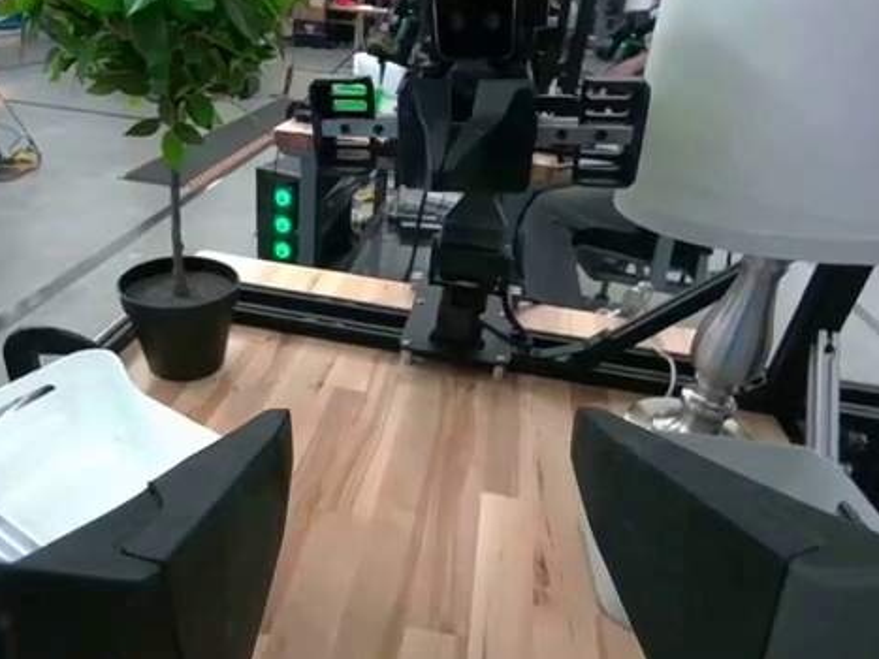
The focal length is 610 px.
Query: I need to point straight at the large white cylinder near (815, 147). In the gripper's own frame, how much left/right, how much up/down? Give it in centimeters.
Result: 23.4 centimeters to the right, then 3.7 centimeters up
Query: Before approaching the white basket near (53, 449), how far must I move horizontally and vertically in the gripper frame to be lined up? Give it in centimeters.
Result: 25.7 centimeters to the left, then 17.8 centimeters down
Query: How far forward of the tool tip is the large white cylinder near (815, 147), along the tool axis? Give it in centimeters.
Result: 26.3 centimeters
